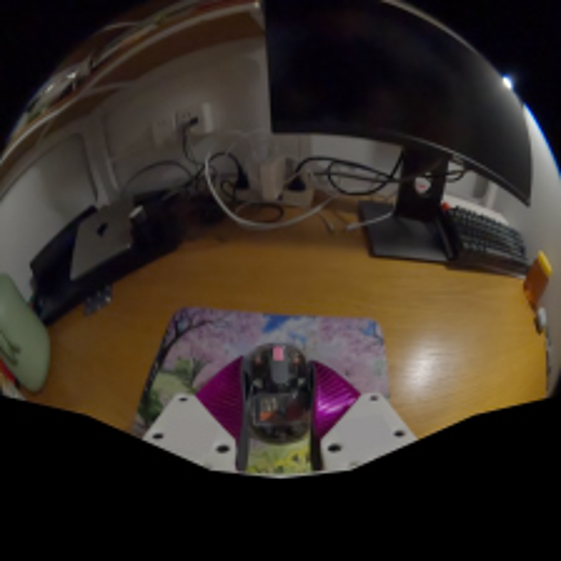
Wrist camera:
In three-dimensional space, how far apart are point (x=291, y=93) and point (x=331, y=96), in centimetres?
Just about 5.0 centimetres.
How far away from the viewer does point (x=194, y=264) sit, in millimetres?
Maybe 344 millimetres.
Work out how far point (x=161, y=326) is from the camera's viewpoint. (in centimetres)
25.9 centimetres or so.
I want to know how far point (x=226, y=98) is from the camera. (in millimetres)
Roughly 378 millimetres from the viewpoint.
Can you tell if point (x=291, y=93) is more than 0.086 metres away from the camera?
yes
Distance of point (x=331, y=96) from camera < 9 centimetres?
no
